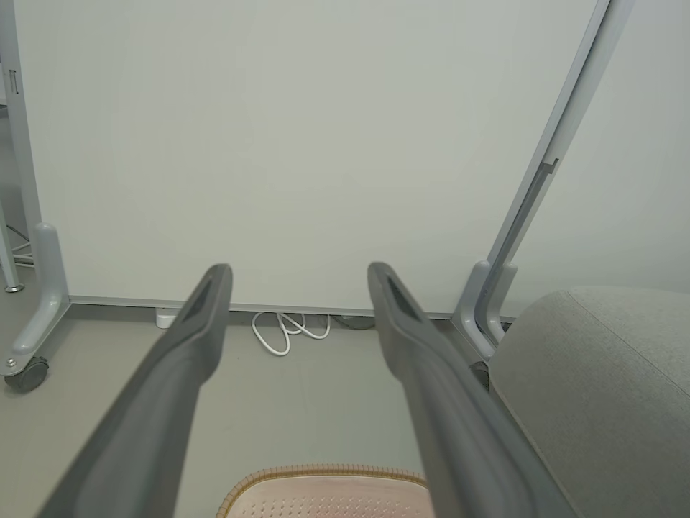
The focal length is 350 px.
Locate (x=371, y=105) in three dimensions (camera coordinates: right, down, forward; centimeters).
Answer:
(5.0, -27.8, 63.0)

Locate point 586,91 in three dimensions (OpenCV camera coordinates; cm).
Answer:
(48.1, -33.3, 70.9)

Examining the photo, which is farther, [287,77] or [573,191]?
[573,191]

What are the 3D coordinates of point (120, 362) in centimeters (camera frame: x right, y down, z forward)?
(-44.8, 20.9, 66.2)

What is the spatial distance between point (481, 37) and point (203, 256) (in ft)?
2.179

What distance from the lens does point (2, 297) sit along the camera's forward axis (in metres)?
0.730

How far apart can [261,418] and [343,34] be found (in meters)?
0.685

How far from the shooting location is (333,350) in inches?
32.84

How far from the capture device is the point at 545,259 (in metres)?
0.915

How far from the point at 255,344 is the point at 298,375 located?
0.128m

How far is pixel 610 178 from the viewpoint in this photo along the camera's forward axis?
32.43 inches

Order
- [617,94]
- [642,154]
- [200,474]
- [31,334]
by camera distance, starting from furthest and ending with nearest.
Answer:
1. [642,154]
2. [617,94]
3. [31,334]
4. [200,474]

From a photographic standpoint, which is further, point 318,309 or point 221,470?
point 318,309

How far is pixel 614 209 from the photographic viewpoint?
87.4 cm

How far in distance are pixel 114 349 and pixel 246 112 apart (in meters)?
0.548

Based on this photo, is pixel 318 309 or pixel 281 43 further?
pixel 318 309

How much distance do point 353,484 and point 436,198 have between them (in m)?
0.551

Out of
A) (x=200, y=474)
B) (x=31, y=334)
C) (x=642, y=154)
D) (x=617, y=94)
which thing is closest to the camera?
(x=200, y=474)

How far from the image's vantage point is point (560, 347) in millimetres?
559

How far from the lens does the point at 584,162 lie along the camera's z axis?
0.790 metres

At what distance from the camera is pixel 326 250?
0.763 meters

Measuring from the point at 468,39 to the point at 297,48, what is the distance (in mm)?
300

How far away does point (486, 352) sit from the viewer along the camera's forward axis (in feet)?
2.809
